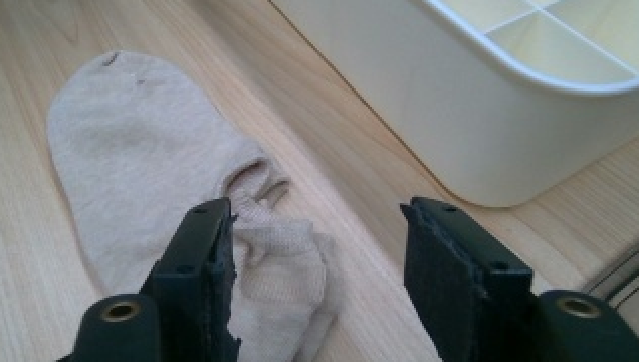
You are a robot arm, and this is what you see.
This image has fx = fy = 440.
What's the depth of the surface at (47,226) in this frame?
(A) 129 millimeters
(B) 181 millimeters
B
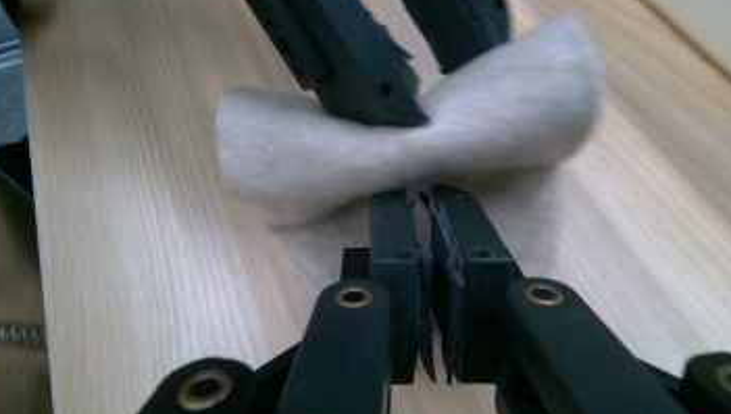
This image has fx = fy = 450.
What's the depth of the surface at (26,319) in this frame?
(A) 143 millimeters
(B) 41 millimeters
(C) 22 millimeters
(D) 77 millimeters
A
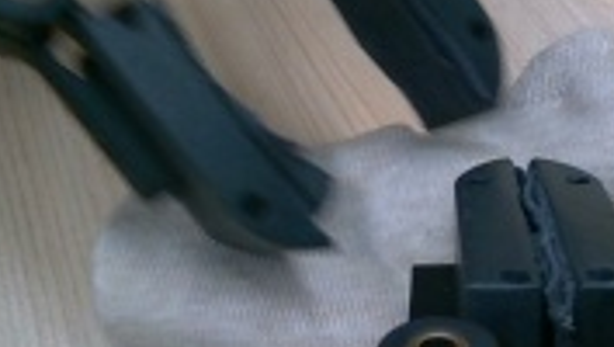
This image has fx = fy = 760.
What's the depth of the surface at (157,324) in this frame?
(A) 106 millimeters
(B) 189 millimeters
A
